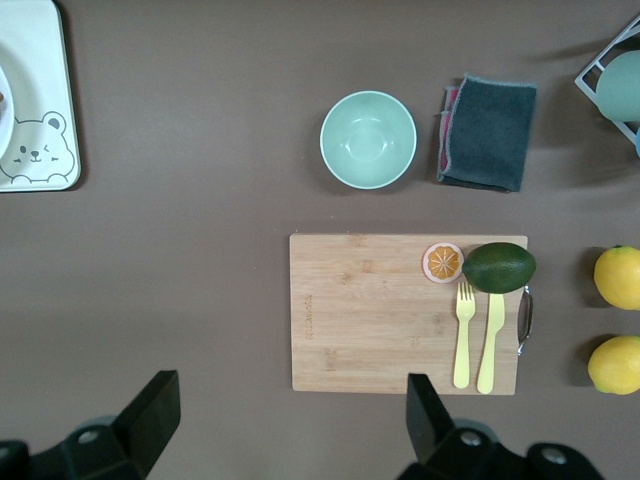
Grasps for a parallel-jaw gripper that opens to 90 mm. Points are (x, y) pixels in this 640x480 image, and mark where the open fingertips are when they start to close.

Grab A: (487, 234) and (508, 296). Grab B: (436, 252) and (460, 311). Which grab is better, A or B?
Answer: A

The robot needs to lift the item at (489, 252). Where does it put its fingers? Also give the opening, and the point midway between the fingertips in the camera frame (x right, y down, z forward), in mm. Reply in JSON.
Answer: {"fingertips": [[487, 236], [506, 295]], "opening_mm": 85, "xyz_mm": [231, 32, 509]}

